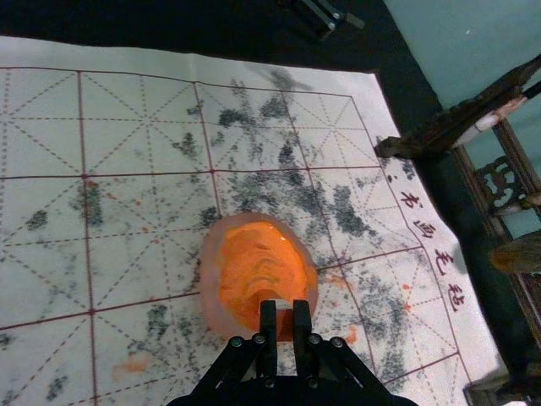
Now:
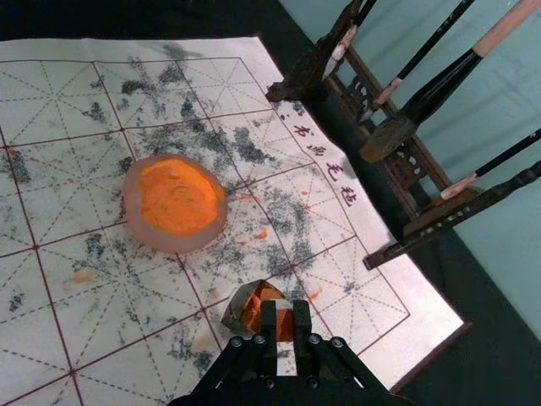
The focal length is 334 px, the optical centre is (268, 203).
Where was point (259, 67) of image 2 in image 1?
[370, 111]
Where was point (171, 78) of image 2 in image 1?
[273, 112]
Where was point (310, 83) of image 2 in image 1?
[432, 145]
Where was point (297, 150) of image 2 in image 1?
[403, 226]
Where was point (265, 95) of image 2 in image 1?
[374, 147]
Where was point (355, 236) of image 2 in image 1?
[457, 353]
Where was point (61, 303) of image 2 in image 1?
[106, 398]
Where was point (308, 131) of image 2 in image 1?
[416, 201]
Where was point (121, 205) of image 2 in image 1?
[195, 271]
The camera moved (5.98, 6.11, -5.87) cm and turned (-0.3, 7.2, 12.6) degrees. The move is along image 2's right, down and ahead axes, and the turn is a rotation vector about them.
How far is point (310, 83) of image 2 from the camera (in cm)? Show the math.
Match in image 1: (432, 145)
Lens distortion: small
Without the rotation = (432, 145) rotated by (0.3, -7.2, -12.6) degrees = (368, 118)
Shift in x = 368 - 310 = 58 px
Pixels from centre = 368 - 268 = 100 px
Depth = (focal length * move right - pixels from centre * move ahead) / shift = (334 * 5.98 - 100 * (-5.87)) / 58 = (1997.32 - (-587)) / 58 = 2584.32 / 58 = 44.6 cm
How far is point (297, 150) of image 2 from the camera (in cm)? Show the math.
Match in image 1: (403, 226)
Lens distortion: small
Without the rotation = (403, 226) rotated by (0.3, -7.2, -12.6) degrees = (358, 199)
Shift in x = 358 - 297 = 61 px
Pixels from centre = 358 - 268 = 90 px
Depth = (focal length * move right - pixels from centre * move ahead) / shift = (334 * 5.98 - 90 * (-5.87)) / 61 = (1997.32 - (-528.3)) / 61 = 2525.62 / 61 = 41.4 cm
